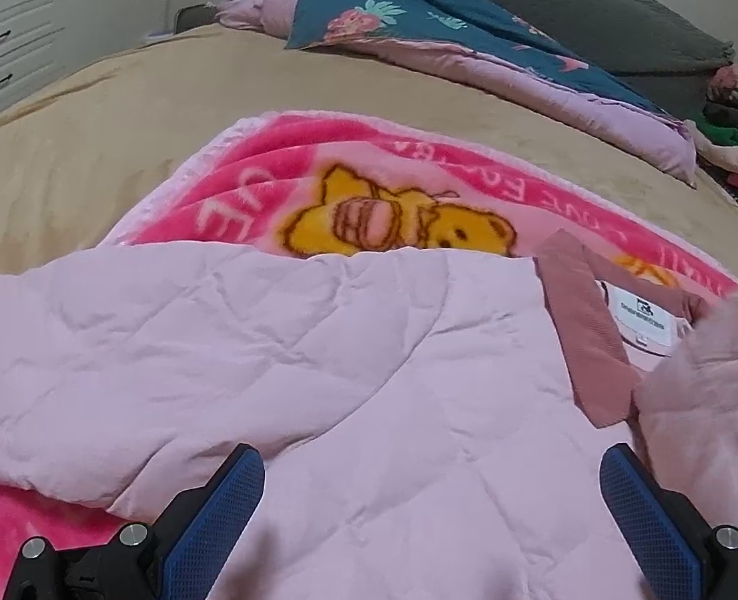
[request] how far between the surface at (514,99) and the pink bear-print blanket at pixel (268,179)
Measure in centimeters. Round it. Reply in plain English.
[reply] ~80 cm
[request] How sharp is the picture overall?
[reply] It is slightly soft, so fine details such as the small print on the collar label are hard to read.
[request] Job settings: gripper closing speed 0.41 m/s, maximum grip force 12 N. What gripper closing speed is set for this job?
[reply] The gripper closing speed is set to 0.41 m/s.
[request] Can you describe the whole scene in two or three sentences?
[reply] A pale pink quilted garment with a darker pink collar is spread out on a bright pink blanket with a yellow cartoon print, on top of a beige-covered surface. Behind it lies a teal floral and lilac bedcover, with a grey cushioned shape beyond. Two blue-padded gripper fingers reach in from the bottom of the view.
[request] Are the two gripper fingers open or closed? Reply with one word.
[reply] Open
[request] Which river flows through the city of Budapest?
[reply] The Danube
